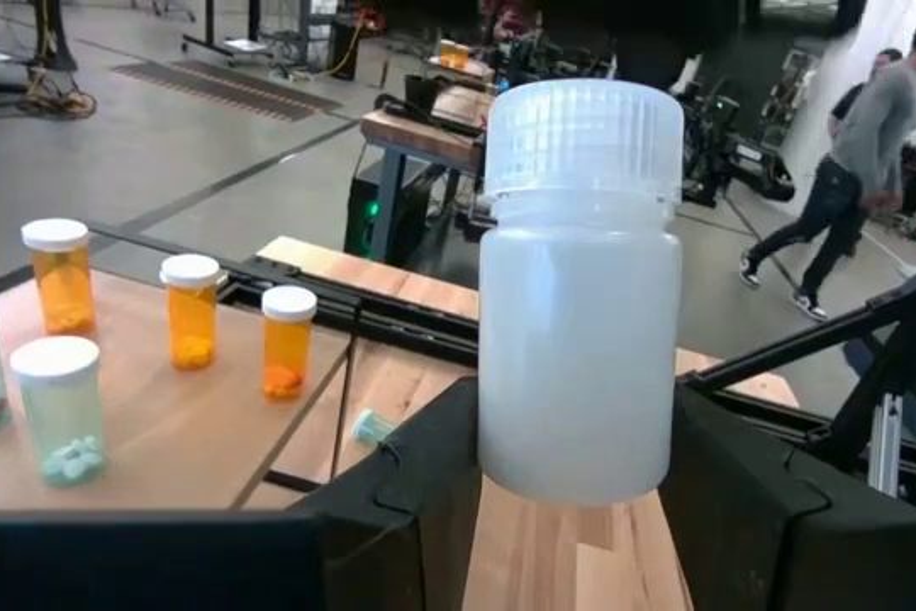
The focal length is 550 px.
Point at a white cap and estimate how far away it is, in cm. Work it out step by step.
Pixel: (584, 133)
Edges: (488, 135), (682, 142)
Size in the image = √((682 - 488)² + (142 - 135)²) = 194 px
Physical size ≈ 3.1 cm
Distance = focal length · physical size / size in the image = 550 · 3.1 / 194 = 8.8 cm
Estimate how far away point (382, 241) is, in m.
1.722
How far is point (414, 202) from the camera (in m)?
2.023
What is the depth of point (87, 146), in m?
2.850
